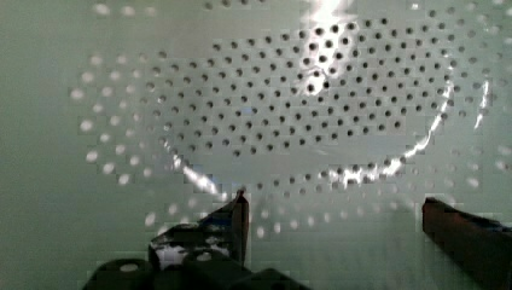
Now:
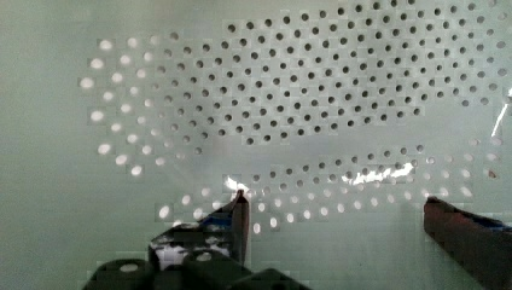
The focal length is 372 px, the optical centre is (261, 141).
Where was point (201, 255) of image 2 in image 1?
on the gripper
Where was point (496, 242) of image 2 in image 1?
on the gripper
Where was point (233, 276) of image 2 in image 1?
on the gripper
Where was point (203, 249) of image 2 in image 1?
on the gripper
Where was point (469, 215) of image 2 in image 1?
on the gripper
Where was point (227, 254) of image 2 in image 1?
on the gripper
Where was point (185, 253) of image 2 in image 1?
on the gripper
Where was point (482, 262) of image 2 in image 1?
on the gripper
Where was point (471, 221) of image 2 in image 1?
on the gripper
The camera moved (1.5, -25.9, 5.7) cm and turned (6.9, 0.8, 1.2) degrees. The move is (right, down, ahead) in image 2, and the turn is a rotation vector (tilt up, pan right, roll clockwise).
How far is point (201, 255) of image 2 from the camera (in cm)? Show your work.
Same point in image 1: it moves with the camera, so can't triangulate
Depth ≈ 10.3 cm
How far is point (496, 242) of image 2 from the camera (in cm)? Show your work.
Same point in image 1: it moves with the camera, so can't triangulate
Depth ≈ 12.0 cm
